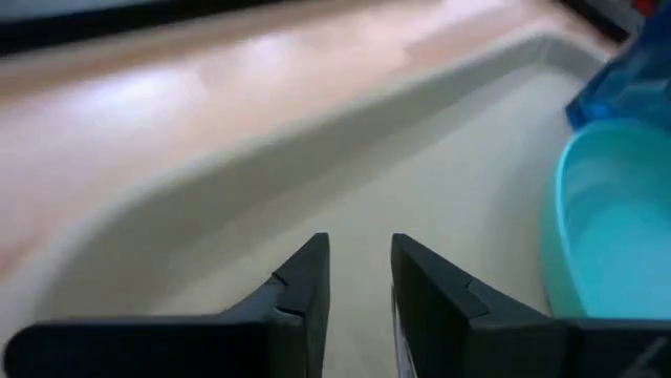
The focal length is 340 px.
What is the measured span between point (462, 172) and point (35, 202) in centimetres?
20.0

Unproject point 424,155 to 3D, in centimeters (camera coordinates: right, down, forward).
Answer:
(5.0, -2.1, 19.8)

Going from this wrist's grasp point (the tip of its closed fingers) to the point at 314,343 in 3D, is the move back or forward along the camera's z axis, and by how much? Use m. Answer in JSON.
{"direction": "back", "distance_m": 0.039}

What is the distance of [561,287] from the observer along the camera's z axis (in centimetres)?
13.7

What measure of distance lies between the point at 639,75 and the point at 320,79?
204mm

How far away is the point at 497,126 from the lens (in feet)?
0.764

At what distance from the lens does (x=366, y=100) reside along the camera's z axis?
0.180 metres

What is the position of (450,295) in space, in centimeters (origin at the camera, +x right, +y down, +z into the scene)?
(2.2, 2.0, 6.6)

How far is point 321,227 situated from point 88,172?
9.8 centimetres

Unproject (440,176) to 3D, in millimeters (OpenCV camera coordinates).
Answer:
(58, -8, 192)

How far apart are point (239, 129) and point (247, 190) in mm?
37

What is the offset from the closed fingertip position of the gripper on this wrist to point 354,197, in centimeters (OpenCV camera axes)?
(-0.2, -1.6, 5.8)

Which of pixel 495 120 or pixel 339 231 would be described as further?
pixel 495 120

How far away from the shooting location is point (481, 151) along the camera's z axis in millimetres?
214

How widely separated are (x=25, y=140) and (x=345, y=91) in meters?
0.155

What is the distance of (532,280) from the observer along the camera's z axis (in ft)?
0.560

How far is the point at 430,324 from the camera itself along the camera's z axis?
0.074 m

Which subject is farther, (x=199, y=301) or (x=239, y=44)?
(x=239, y=44)

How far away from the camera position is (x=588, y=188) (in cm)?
20.2

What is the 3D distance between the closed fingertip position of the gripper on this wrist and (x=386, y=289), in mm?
42

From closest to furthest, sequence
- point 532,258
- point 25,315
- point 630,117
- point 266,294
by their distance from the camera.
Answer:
1. point 266,294
2. point 25,315
3. point 532,258
4. point 630,117

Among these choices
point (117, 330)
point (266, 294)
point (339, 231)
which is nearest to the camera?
point (117, 330)

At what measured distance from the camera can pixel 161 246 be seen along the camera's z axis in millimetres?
129

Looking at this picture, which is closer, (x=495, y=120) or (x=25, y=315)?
(x=25, y=315)

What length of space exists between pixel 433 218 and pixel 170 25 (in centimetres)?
18.4

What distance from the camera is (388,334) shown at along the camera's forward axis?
13.4 cm

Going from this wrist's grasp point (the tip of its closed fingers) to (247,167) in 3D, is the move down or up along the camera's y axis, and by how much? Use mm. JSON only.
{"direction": "up", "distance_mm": 30}
